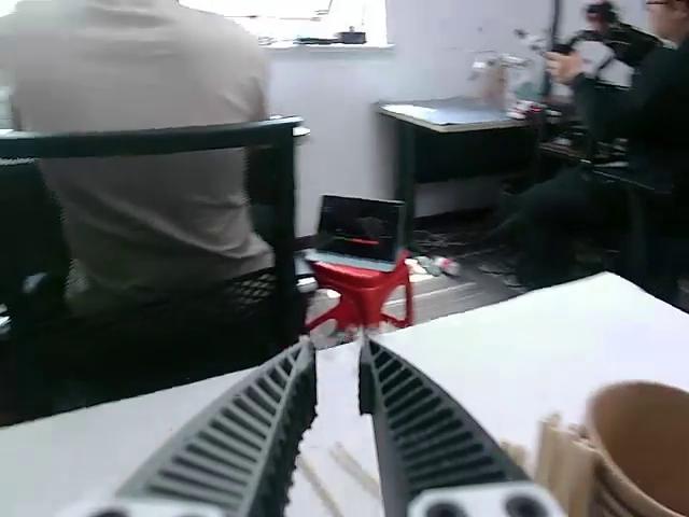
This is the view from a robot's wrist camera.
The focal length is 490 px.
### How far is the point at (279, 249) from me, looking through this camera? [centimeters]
77 centimetres

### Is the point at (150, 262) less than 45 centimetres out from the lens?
no

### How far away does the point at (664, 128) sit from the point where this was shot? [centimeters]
118 centimetres

